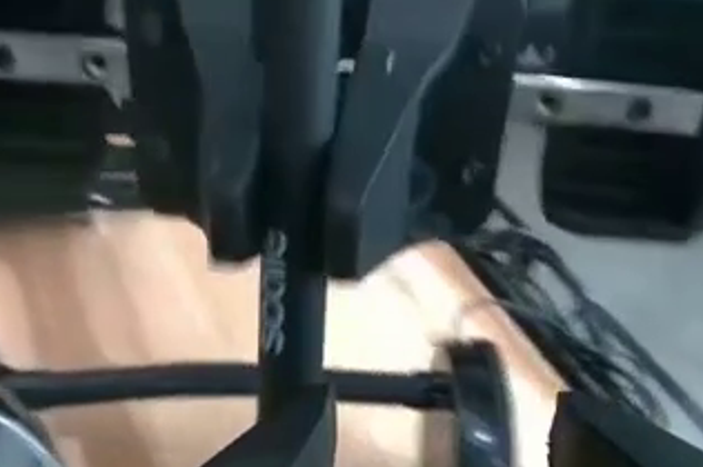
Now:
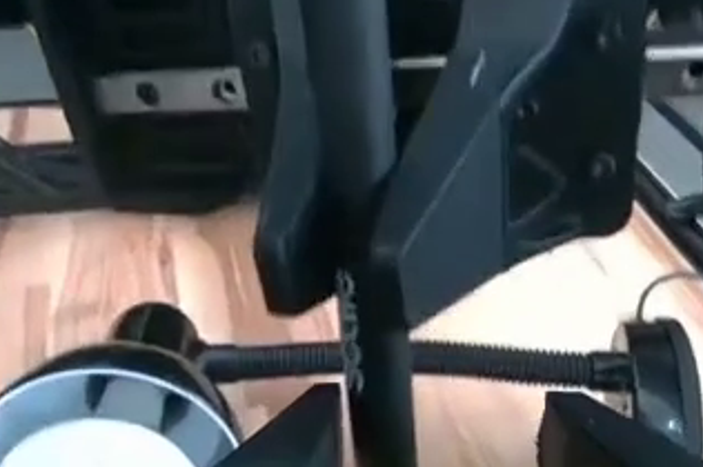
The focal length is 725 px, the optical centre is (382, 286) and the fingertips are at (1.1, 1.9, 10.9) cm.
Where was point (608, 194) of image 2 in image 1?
[476, 195]
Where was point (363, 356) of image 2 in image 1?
[286, 316]
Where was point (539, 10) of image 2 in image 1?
[439, 20]
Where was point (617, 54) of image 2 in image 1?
[494, 72]
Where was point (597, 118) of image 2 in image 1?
[470, 128]
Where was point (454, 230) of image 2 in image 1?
[385, 198]
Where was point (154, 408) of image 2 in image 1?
out of view
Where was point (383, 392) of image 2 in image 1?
[296, 358]
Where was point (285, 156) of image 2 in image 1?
[221, 117]
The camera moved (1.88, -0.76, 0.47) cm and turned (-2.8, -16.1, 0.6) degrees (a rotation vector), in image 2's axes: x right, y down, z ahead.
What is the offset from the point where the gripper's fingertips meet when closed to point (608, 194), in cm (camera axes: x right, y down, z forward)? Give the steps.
In image 1: (476, 195)
Lens distortion: small
Without the rotation = (476, 195) rotated by (2.8, 16.1, -0.6) degrees = (697, 147)
Shift in x = 697 - 608 = 89 px
Pixels from centre = 697 - 382 = 315 px
Depth = (focal length * move right - pixels from centre * move ahead) / shift = (725 * 1.88 - 315 * 0.47) / 89 = (1363 - 148.05) / 89 = 1214.95 / 89 = 13.7 cm
Right of the camera = (x - centre x) * depth / focal length = (608 - 382) * 13.7 / 725 = 4.3 cm
Down from the camera = (y - centre y) * depth / focal length = (194 - 286) * 13.7 / 725 = -1.7 cm
Offset = (right, down, depth) - fingertips = (4.3, -1.7, 13.7) - (1.1, 1.9, 10.9) = (3.2, -3.6, 2.8) cm
If I closed now, would that point be between the fingertips? no
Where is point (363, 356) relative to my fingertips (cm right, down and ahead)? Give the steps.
In image 1: (286, 316)
Lens distortion: small
Without the rotation = (286, 316) rotated by (2.8, 16.1, -0.6) degrees = (491, 280)
Shift in x = 491 - 363 = 128 px
Pixels from centre = 491 - 382 = 109 px
Depth = (focal length * move right - pixels from centre * move ahead) / shift = (725 * 1.88 - 109 * 0.47) / 128 = (1363 - 51.23) / 128 = 1311.77 / 128 = 10.2 cm
Right of the camera = (x - centre x) * depth / focal length = (363 - 382) * 10.2 / 725 = -0.3 cm
Down from the camera = (y - centre y) * depth / focal length = (356 - 286) * 10.2 / 725 = 1.0 cm
Offset = (right, down, depth) - fingertips = (-0.3, 1.0, 10.2) - (1.1, 1.9, 10.9) = (-1.4, -0.9, -0.7) cm
If I closed now, would that point be between the fingertips? maybe
